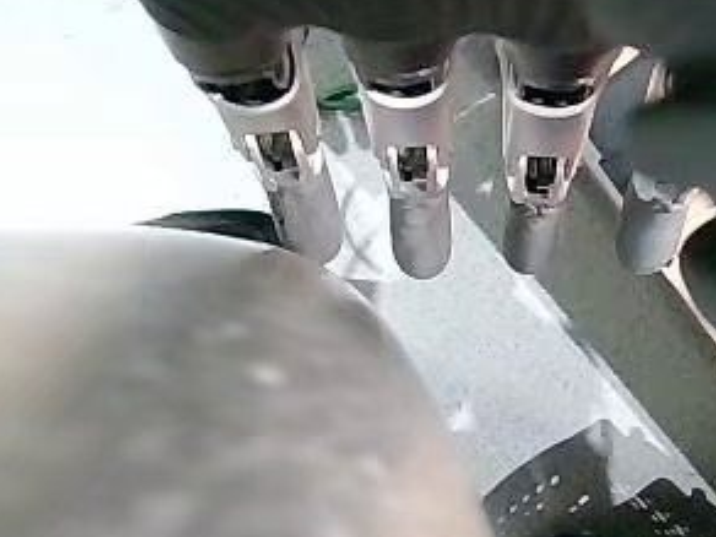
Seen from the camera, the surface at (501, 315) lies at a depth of 709 millimeters.
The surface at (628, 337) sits 721 millimeters from the camera.
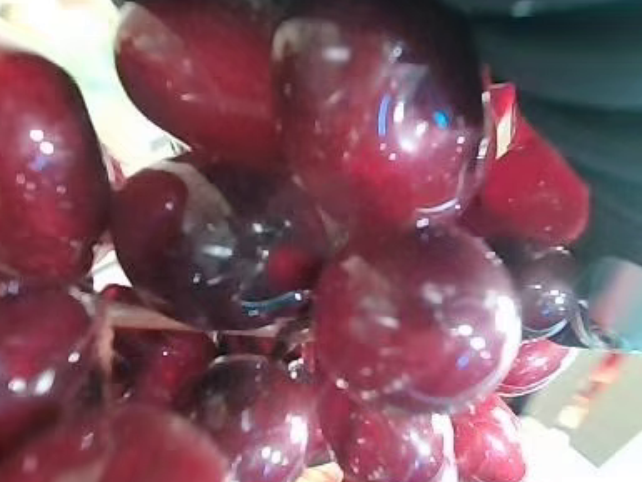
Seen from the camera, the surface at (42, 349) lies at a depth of 64 millimeters.
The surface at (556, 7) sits 50 millimeters from the camera.
